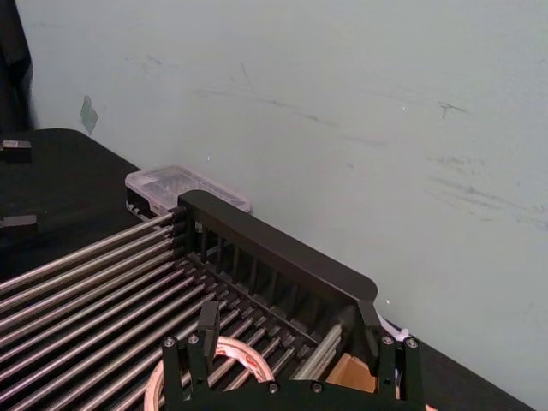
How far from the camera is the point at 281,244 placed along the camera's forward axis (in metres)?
0.30

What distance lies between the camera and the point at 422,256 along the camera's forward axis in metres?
0.32

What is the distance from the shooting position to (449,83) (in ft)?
0.86

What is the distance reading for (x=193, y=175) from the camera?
1.562ft

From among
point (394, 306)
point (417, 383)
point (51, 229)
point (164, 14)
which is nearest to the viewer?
point (417, 383)

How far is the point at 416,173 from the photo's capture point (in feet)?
0.98

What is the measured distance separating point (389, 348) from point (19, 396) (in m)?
0.26

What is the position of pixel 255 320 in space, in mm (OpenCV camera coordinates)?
(-19, 103, 314)

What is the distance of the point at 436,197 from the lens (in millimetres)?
294

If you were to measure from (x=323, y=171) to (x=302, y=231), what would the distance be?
0.08 meters

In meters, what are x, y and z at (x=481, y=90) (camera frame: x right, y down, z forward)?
(0.154, -0.090, 0.249)

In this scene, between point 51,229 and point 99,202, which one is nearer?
point 51,229

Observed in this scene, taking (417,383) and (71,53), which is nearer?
(417,383)

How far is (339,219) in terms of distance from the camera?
1.200ft

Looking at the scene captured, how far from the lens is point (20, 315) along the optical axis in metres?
0.25

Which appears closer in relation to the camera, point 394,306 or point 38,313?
point 38,313

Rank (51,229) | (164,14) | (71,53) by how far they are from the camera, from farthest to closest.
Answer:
1. (71,53)
2. (164,14)
3. (51,229)

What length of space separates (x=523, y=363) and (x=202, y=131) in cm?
43.3

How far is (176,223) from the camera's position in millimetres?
343

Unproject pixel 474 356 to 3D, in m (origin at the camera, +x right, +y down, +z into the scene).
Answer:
(0.189, 0.139, 0.318)

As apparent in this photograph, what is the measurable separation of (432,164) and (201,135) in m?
0.30

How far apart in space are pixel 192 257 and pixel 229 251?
0.04 meters

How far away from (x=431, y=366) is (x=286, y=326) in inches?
5.59
